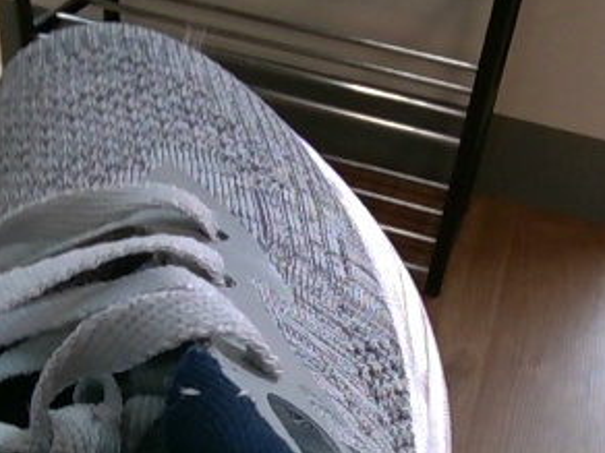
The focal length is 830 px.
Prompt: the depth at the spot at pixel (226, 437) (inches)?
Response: 3.0

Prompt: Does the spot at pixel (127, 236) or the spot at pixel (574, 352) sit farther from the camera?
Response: spot at pixel (574, 352)

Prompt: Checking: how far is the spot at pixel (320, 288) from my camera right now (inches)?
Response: 5.4

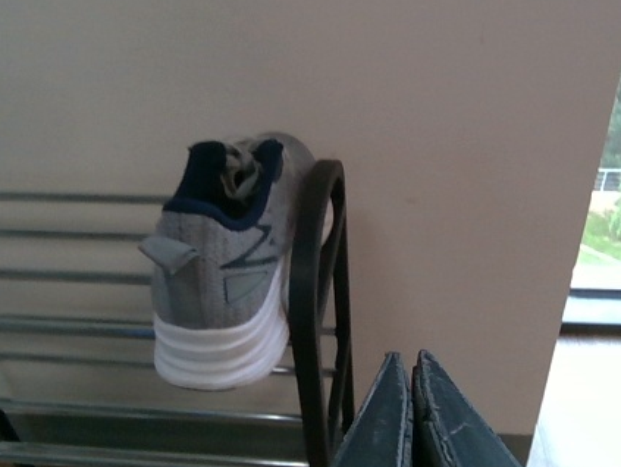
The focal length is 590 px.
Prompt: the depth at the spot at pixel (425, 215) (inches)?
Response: 22.6

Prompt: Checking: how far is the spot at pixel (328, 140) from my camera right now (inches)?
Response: 21.4

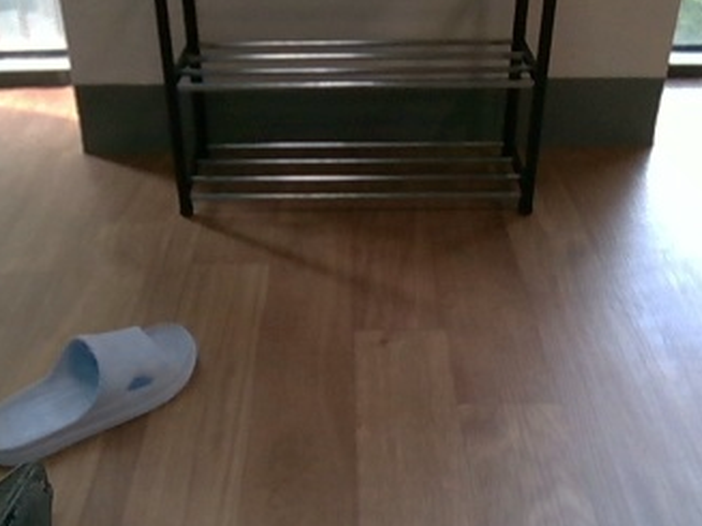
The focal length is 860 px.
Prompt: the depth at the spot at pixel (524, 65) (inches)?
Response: 52.8

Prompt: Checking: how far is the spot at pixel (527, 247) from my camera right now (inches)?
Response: 45.7

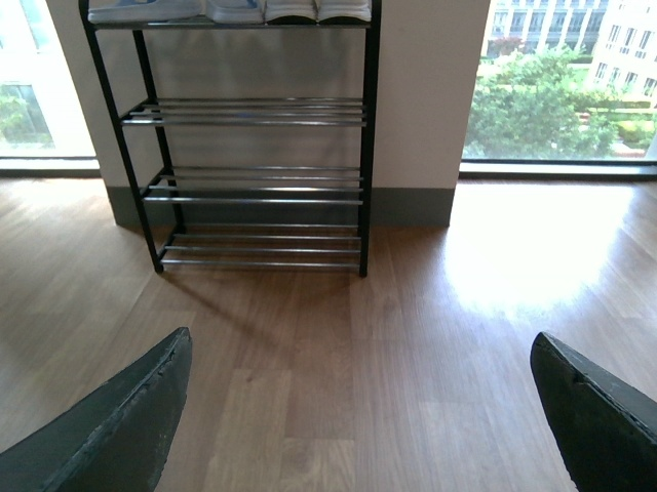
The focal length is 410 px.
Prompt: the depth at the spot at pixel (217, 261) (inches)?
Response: 40.1

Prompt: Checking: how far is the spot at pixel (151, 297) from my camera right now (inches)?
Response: 35.5

